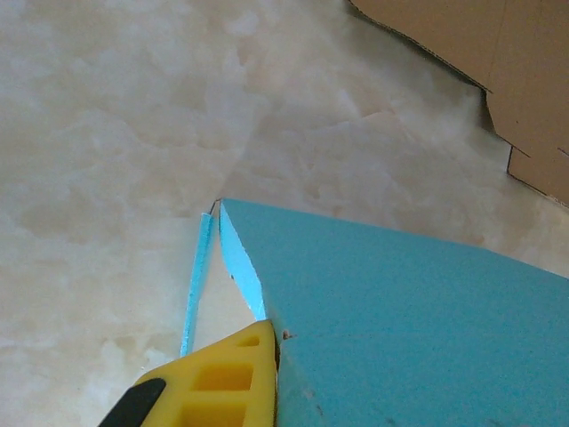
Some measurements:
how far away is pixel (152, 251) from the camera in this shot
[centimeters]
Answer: 19.6
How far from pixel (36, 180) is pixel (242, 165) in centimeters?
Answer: 11.2
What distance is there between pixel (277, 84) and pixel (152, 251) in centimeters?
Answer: 13.6
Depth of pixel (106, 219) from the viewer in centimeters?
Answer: 19.0
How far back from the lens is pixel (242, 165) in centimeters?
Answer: 22.2
